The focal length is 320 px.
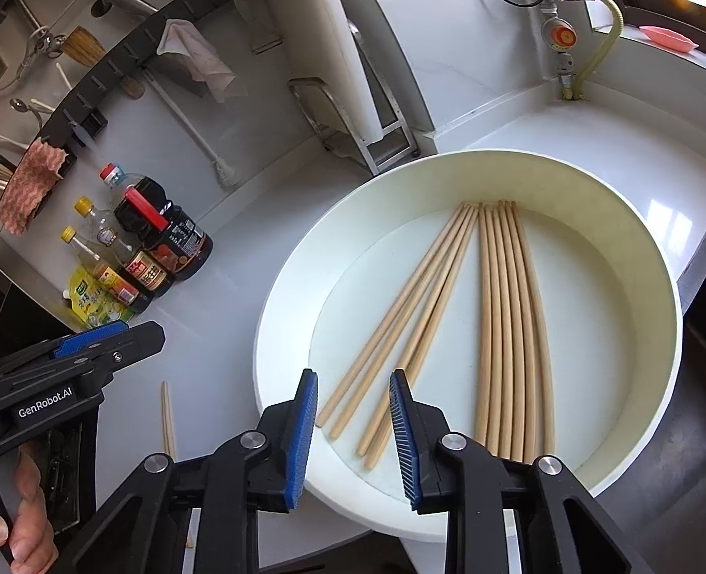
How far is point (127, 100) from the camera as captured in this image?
388 millimetres

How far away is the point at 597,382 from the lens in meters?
0.15

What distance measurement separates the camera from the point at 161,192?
471mm

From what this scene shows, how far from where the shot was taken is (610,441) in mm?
121

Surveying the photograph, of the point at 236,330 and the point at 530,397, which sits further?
the point at 236,330

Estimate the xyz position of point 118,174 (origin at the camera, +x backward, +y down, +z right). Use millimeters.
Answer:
(-409, -199, -397)

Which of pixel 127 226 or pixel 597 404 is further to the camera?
pixel 127 226

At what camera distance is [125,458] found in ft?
1.09

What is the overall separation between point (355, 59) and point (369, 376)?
32.9 cm

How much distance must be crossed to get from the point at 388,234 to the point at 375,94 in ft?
0.72

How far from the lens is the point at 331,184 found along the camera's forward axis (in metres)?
0.50

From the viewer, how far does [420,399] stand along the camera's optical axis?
204 mm

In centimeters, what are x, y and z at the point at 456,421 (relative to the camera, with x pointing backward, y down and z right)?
(-18.3, 8.5, 6.7)

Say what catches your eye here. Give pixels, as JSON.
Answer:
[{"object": "basin", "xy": [661, 286]}]

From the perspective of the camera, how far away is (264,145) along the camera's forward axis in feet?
1.81

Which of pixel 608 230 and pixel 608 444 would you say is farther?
pixel 608 230

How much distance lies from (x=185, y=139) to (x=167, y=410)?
46.3cm

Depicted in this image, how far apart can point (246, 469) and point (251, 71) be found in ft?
1.96
